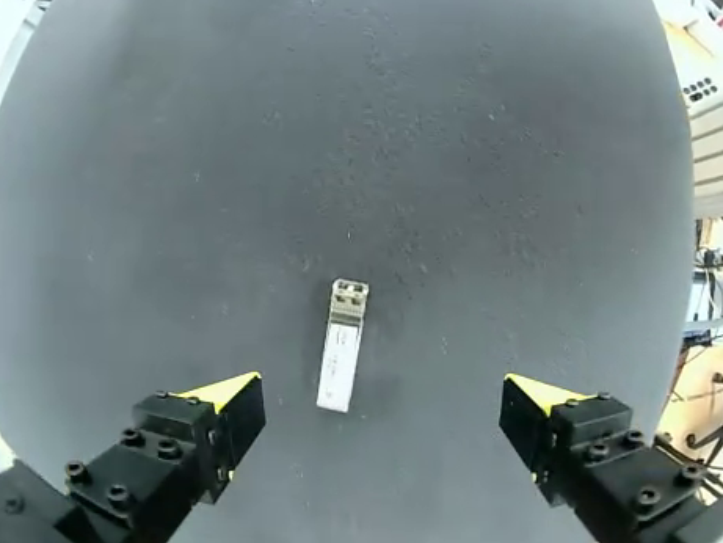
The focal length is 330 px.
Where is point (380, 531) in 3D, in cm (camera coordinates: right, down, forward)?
(0.7, 13.1, 12.8)

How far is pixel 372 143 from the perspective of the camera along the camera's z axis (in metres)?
0.131

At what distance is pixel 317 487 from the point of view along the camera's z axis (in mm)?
131

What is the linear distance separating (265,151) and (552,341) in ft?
0.496

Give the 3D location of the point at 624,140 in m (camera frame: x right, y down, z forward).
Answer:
(0.137, -0.067, 0.121)

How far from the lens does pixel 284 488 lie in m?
0.132

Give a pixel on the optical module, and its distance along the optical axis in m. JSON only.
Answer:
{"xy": [341, 344], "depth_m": 0.130}

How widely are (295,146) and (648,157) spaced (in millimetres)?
184

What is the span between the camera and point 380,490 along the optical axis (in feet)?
0.422

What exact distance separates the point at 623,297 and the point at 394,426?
123 mm

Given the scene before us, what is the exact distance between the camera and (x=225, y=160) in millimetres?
136

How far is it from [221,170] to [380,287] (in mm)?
89

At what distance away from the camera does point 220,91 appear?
0.449ft

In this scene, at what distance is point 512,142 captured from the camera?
0.126m

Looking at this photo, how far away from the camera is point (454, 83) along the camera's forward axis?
128 mm
